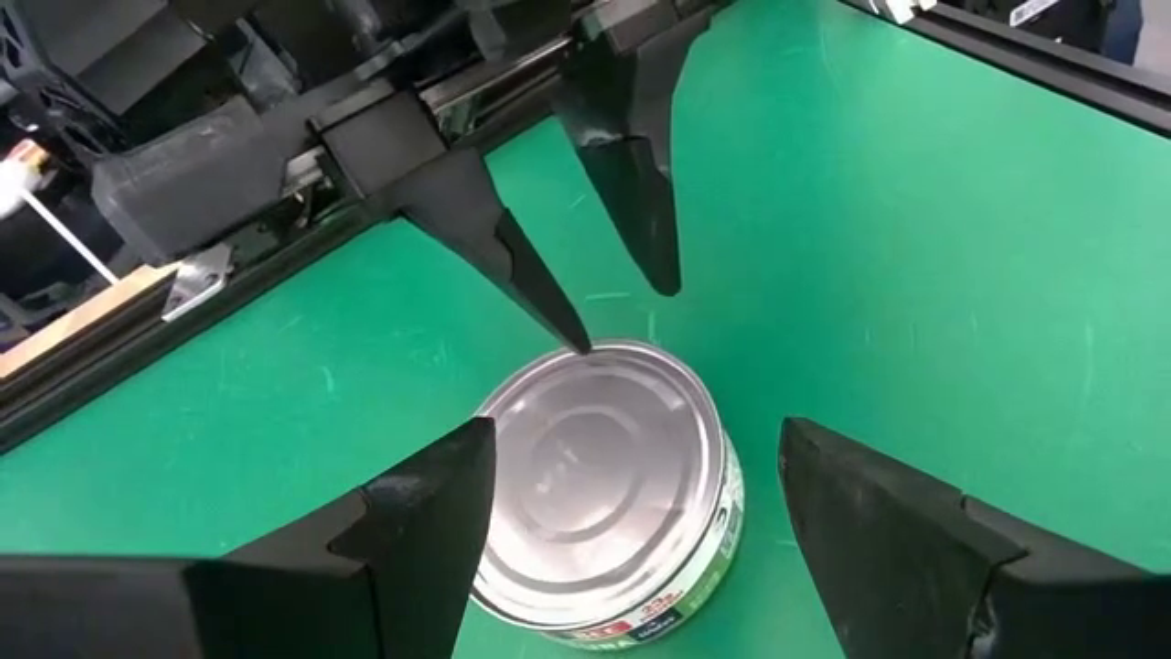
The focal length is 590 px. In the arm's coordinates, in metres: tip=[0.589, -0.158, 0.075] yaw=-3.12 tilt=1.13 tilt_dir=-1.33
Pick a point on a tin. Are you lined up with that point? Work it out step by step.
Tin: pixel (604, 480)
Going straight down, the gripper lands at: (722, 540)
Error right in the image ~ -0.027 m
Error up in the image ~ 0.018 m
Image right, in the arm's axes = (cos(yaw), sin(yaw)) = (cos(-3.12), sin(-3.12)) = (-1.000, -0.022)
Image up, in the arm's axes = (-sin(yaw), cos(yaw)) = (0.022, -1.000)
Move = error right * image right + error up * image up = -0.027 * (-1.000, -0.022) + 0.018 * (0.022, -1.000) = (0.027, -0.017) m
Goal = tip + move = (0.589, -0.158) + (0.027, -0.017) = (0.616, -0.175) m
Length of the move = sqrt(0.027**2 + (-0.017)**2) = 0.032 m
Lined up (within 0.02 m)? 0.032 >= 0.02, so no
